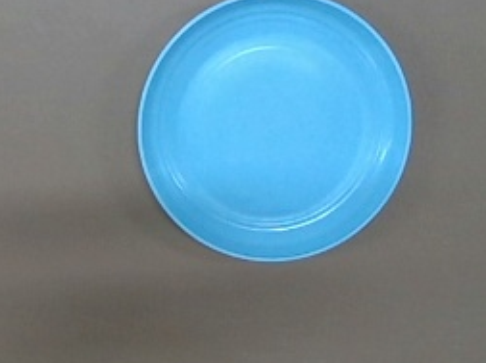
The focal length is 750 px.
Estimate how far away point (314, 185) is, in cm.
55.9
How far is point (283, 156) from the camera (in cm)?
55.7
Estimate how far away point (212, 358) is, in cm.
58.8
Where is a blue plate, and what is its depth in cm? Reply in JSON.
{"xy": [277, 98], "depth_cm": 55.0}
